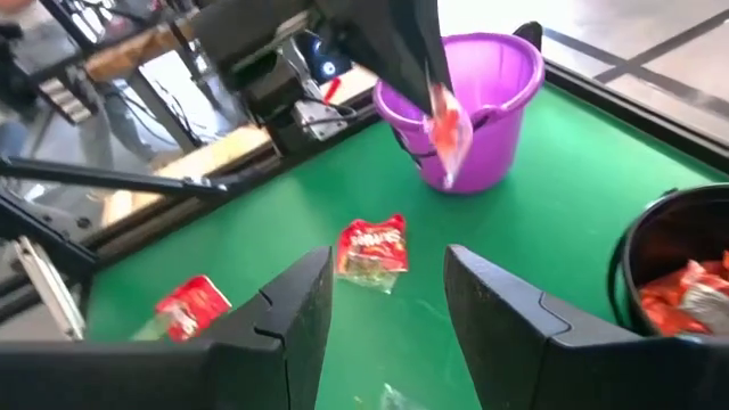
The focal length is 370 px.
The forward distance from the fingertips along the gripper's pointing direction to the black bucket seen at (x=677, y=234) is 0.144 meters.
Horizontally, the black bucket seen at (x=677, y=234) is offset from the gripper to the right.
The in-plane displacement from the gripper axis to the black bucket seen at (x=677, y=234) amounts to 0.216 meters right and 0.058 meters down.
